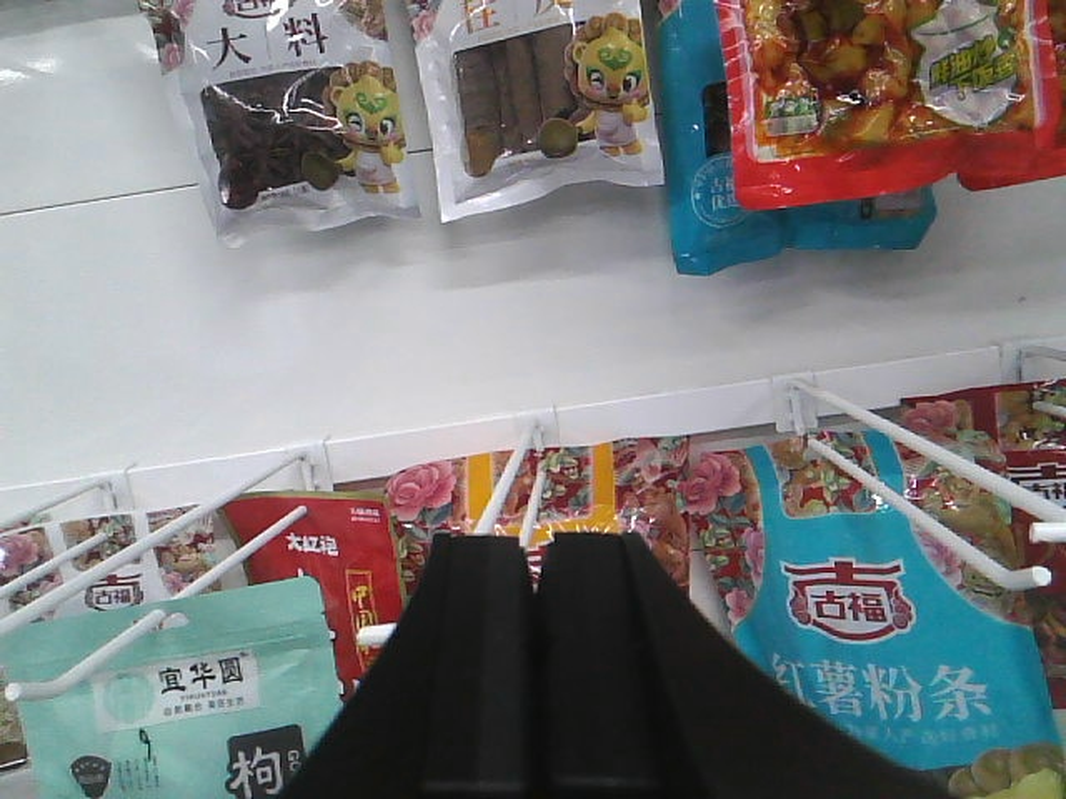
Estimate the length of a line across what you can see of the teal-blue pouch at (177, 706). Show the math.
True size ~ 13.4 cm
Edge pixels: (26, 732), (335, 679)
Size in pixels = sqrt((335 - 26)**2 + (732 - 679)**2) = 314 px
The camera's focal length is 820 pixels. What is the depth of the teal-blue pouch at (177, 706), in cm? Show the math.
Distance from the camera = focal length * true size / size in pixels = 820 * 13.4 / 314 = 35.0 cm
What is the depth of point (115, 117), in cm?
54.2
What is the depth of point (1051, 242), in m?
0.526
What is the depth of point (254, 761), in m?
0.357
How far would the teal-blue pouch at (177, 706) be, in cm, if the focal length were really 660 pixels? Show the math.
Distance from the camera = focal length * true size / size in pixels = 660 * 13.4 / 314 = 28.2 cm
